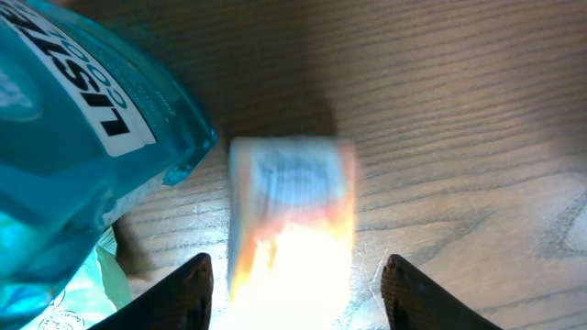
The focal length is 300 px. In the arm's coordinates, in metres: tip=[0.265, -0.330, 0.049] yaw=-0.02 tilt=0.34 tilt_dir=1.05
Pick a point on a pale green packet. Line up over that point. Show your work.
Pale green packet: at (94, 296)
Going straight down, the gripper lands at: (274, 215)
Gap right in the image ≈ -0.074 m
Gap up in the image ≈ -0.021 m
Image right, in the arm's axes = (cos(yaw), sin(yaw)) = (cos(-0.02), sin(-0.02)) = (1.000, -0.020)
Image up, in the arm's axes = (-sin(yaw), cos(yaw)) = (0.020, 1.000)
Move = gap right · image right + gap up · image up = -0.074 · (1.000, -0.020) + (-0.021) · (0.020, 1.000) = (-0.074, -0.020) m
Target = tip + move = (0.265, -0.330) + (-0.074, -0.020) = (0.191, -0.350) m
Length of the move = √((-0.074)² + (-0.020)²) = 0.077 m
Lined up before the move (within 0.02 m)? 0.077 ≥ 0.02, so no
